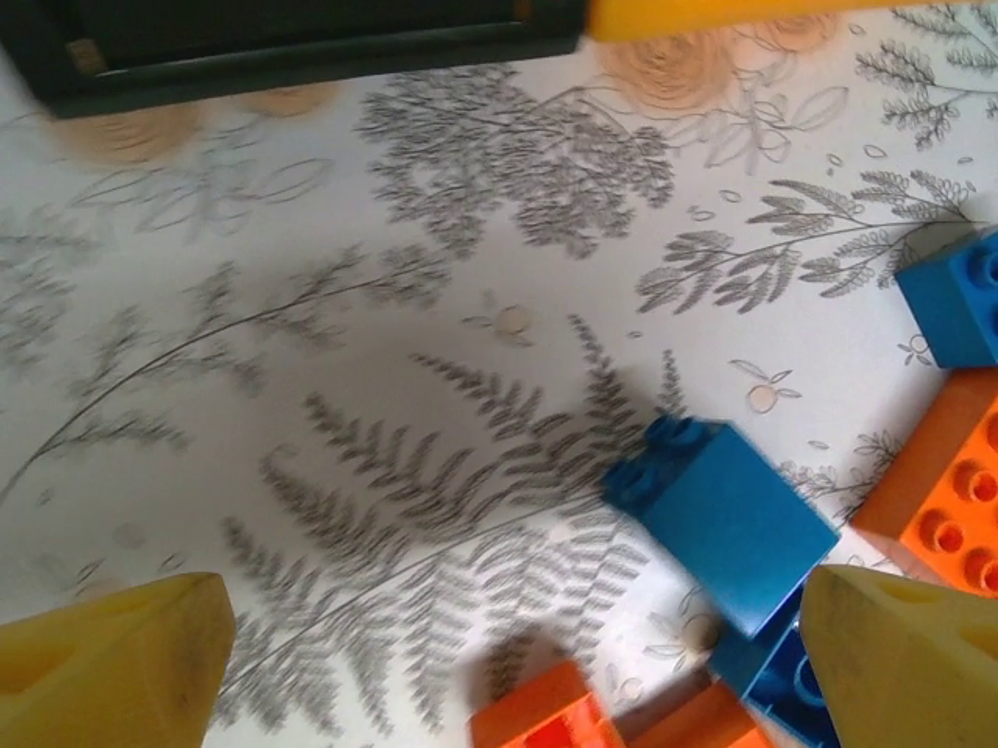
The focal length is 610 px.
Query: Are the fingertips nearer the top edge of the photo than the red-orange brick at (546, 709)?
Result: yes
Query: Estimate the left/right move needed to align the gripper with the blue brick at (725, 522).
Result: 4.7 centimetres to the right
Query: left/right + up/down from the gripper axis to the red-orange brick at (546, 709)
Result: 0.8 centimetres to the right, then 5.9 centimetres down
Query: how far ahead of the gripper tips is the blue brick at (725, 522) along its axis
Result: approximately 3.8 centimetres
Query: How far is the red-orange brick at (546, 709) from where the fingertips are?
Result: approximately 6.4 centimetres
